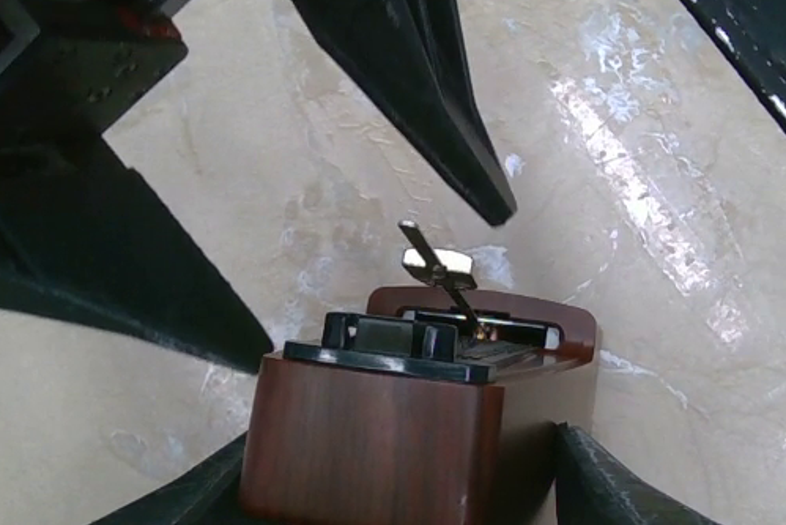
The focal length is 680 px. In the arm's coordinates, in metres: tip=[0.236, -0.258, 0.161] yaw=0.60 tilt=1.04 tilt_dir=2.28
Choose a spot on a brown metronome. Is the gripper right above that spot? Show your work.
Brown metronome: pixel (410, 409)
Going straight down, the gripper lands at: (419, 446)
Offset right in the picture ~ 0.010 m
Offset up in the picture ~ 0.004 m
Picture right, in the arm's axes = (cos(yaw), sin(yaw)) = (cos(0.60), sin(0.60)) = (0.825, 0.565)
Picture up, in the arm's axes = (-sin(yaw), cos(yaw)) = (-0.565, 0.825)
Move = offset right * picture right + offset up * picture up = 0.010 * (0.825, 0.565) + 0.004 * (-0.565, 0.825) = (0.006, 0.009) m
Goal = tip + move = (0.236, -0.258) + (0.006, 0.009) = (0.242, -0.249) m
Length of the move = sqrt(0.006**2 + 0.009**2) = 0.011 m
Lined up (within 0.02 m)? 0.011 < 0.02, so yes
